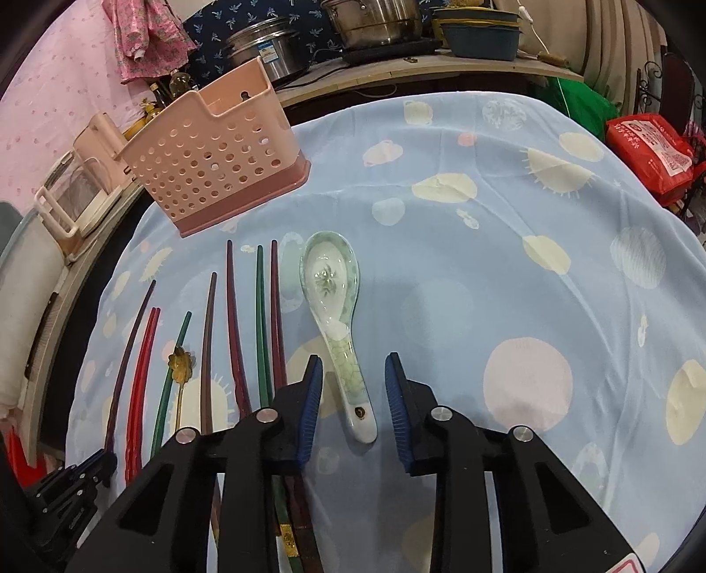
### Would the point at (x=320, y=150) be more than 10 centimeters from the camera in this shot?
yep

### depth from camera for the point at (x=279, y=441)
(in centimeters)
approx. 7.0 centimeters

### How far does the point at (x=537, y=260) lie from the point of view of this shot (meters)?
approx. 0.129 meters

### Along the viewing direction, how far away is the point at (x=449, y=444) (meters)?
approx. 0.064 meters

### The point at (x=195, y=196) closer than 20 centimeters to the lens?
nope

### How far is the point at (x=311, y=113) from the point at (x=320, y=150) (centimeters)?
approx. 37.8 centimeters

